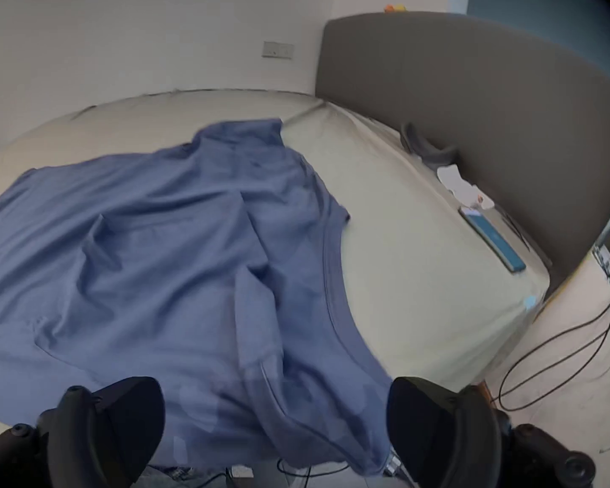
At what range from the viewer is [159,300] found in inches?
6.08

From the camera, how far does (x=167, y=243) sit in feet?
0.661

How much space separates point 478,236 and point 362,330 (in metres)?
0.327

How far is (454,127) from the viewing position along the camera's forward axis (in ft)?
1.840

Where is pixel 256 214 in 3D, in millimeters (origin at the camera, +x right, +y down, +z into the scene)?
(-54, -33, 263)

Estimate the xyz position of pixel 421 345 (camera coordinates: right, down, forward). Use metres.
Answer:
(0.101, 0.082, 0.178)

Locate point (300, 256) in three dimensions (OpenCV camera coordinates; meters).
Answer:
(-0.004, 0.011, 0.227)

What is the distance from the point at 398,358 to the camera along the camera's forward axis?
0.544 feet

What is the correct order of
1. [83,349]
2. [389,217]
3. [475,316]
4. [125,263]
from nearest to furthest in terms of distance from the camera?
[83,349] → [125,263] → [475,316] → [389,217]

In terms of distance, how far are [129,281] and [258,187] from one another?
19.3 cm

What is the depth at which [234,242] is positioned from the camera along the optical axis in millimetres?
216

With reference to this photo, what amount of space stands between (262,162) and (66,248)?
30.0cm

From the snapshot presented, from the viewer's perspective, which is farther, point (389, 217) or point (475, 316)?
point (389, 217)

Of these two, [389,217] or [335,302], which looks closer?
[335,302]

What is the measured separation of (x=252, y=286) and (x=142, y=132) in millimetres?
564

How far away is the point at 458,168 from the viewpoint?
577 millimetres

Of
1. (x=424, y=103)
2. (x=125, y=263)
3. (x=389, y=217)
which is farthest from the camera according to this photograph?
(x=424, y=103)

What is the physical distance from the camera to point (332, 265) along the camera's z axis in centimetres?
22.5

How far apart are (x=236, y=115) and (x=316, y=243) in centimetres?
58.2

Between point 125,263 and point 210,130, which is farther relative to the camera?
point 210,130

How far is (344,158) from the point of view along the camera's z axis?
1.512 ft

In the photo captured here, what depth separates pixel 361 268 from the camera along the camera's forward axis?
0.235 metres

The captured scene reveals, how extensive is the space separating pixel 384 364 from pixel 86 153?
26.35 inches
